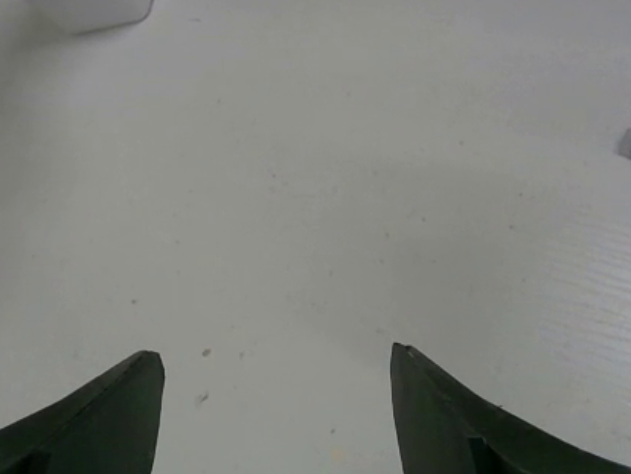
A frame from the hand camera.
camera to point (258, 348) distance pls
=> Point (258, 348) sits about 33.7 cm away.
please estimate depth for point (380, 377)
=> 30.3 cm or so.
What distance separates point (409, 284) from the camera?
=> That's 31.4 cm.
